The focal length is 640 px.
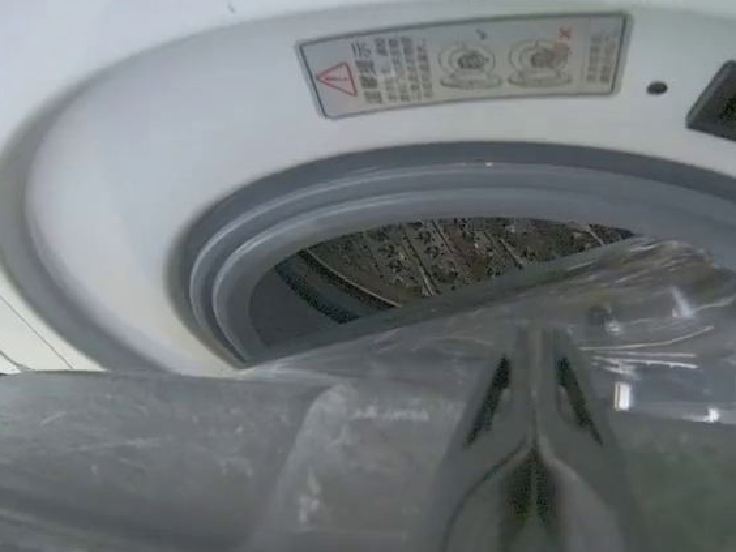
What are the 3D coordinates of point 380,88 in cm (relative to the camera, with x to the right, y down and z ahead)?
(0.4, -4.9, 17.3)

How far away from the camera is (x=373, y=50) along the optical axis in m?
0.161

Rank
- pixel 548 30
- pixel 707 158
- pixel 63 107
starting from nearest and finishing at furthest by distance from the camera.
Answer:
pixel 548 30, pixel 707 158, pixel 63 107

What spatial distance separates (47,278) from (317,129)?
180mm

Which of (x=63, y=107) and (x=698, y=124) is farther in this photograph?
(x=63, y=107)

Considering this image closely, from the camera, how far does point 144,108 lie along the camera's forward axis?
7.72 inches

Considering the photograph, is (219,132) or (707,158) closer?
(707,158)

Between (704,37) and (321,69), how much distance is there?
0.306 ft

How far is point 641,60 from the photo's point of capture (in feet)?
0.477

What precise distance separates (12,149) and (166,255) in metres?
0.076

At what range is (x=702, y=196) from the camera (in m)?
0.183

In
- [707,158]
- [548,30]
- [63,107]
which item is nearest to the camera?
[548,30]

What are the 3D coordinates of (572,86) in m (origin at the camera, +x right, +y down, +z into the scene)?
(0.051, -0.048, 0.158)

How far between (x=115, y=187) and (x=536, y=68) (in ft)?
0.486

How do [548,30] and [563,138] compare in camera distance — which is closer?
[548,30]

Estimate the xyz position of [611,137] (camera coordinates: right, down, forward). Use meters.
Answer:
(0.067, -0.039, 0.173)

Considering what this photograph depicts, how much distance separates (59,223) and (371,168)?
0.130 m

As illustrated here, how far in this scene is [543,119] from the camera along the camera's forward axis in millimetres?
171

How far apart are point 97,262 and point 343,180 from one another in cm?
13.3

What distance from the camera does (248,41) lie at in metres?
0.167

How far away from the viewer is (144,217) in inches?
10.04

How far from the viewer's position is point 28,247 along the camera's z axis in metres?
0.289

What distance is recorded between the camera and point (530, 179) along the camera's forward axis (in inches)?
7.59
